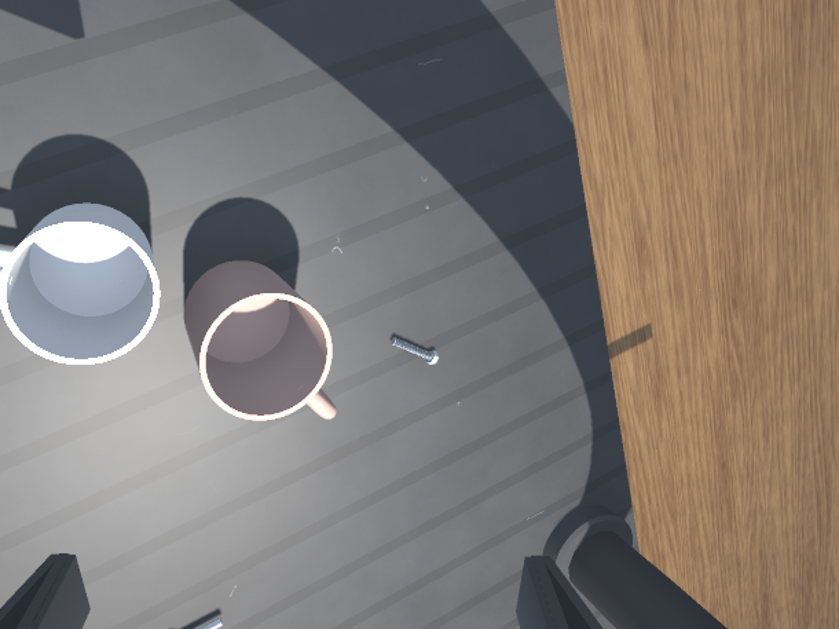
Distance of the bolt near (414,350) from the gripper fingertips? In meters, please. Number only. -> 0.330
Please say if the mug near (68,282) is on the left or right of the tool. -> left
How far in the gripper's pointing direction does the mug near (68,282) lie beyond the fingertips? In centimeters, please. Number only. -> 23.8
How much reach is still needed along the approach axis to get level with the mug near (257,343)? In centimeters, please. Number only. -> 26.7
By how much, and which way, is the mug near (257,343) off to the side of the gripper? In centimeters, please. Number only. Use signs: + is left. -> +5.2
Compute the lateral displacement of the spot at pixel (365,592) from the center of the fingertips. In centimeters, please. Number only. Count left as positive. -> -2.3
